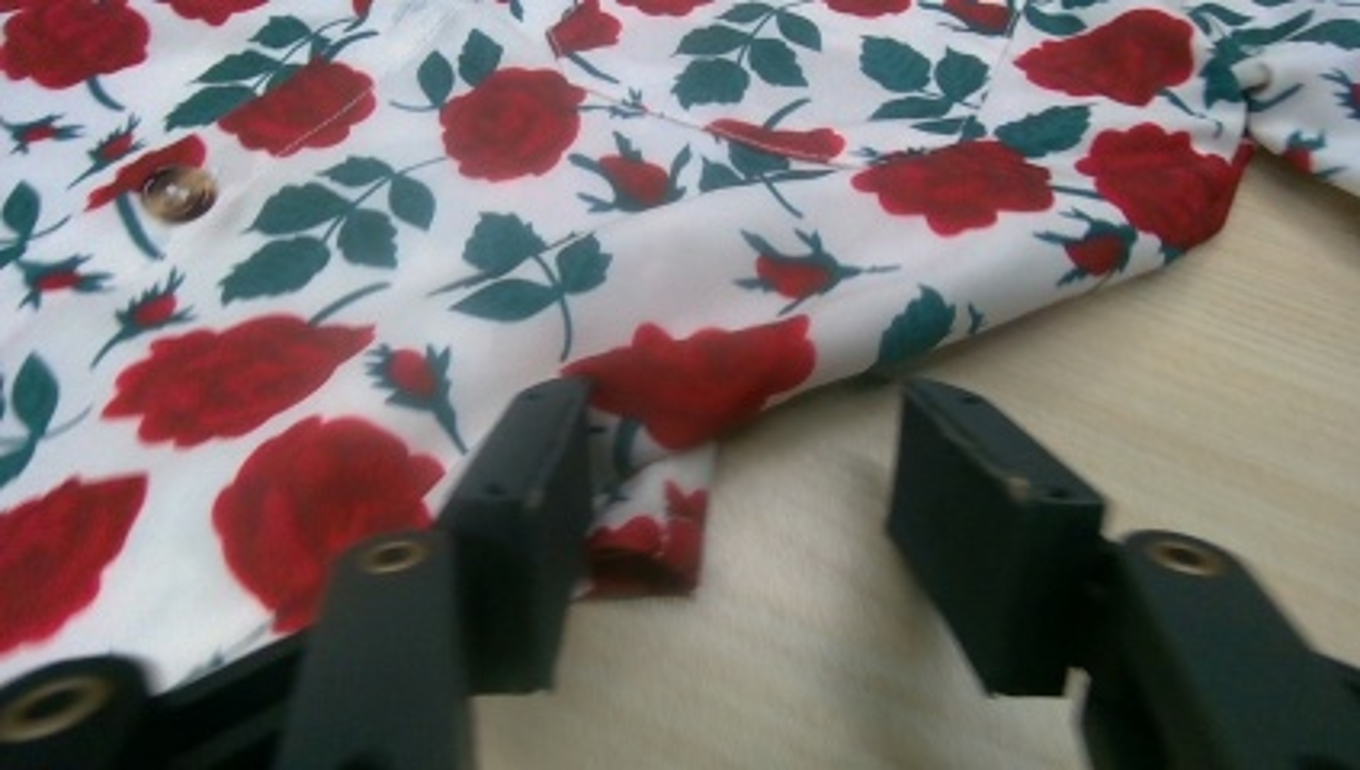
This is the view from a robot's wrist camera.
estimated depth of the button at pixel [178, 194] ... 6in
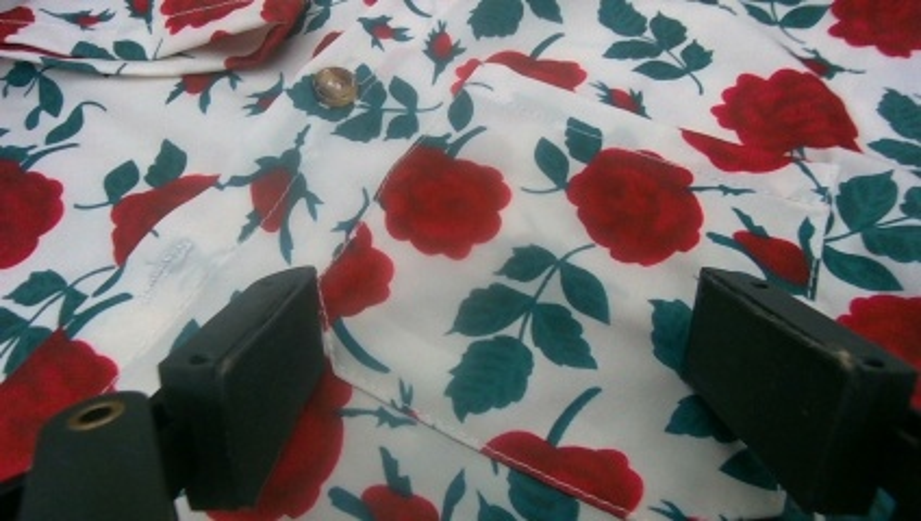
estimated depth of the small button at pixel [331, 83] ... 5in
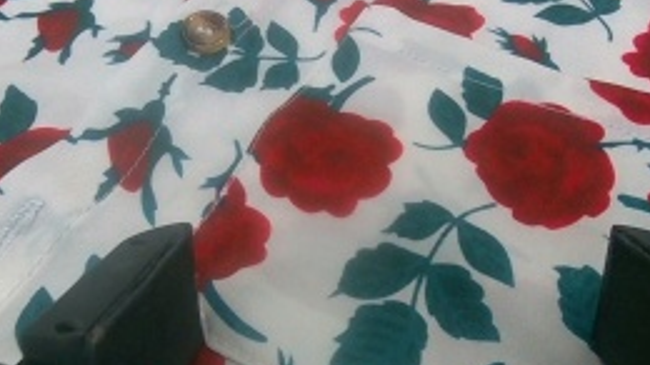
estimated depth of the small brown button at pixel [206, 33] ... 6in
